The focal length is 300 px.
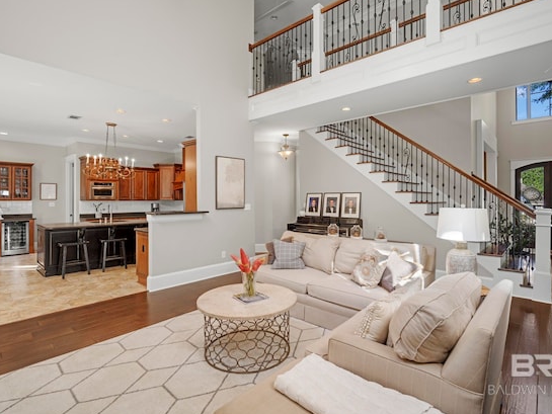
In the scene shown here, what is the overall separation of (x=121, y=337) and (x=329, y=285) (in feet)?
6.98

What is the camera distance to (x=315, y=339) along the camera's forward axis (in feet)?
9.43

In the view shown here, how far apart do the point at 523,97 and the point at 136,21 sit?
959cm

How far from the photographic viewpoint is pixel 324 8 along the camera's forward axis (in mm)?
4661

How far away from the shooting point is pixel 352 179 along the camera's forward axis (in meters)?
6.53

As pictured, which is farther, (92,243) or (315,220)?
(315,220)

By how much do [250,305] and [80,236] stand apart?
15.2ft

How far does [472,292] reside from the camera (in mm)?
1680

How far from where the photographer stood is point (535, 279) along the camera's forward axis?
152 inches

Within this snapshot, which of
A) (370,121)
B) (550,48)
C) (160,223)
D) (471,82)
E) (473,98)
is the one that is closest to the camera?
(550,48)

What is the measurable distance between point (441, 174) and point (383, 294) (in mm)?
4237

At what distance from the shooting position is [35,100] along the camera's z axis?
196 inches

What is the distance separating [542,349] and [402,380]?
2337mm

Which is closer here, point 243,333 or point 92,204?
point 243,333

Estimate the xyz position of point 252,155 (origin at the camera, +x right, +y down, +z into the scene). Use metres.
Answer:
(-0.44, -1.00, 5.84)

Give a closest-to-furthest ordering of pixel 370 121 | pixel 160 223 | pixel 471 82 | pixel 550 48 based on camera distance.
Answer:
1. pixel 550 48
2. pixel 471 82
3. pixel 160 223
4. pixel 370 121

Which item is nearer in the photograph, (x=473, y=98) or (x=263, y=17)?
(x=473, y=98)

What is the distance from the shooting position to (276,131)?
6885 mm

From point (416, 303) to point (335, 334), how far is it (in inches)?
19.7

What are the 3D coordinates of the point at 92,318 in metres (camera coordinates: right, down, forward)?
(-2.07, 1.26, 3.54)

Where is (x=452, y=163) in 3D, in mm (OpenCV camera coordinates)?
(3560, -879, 5946)

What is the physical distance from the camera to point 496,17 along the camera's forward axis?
3.09m

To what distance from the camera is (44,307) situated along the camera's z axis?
390 centimetres
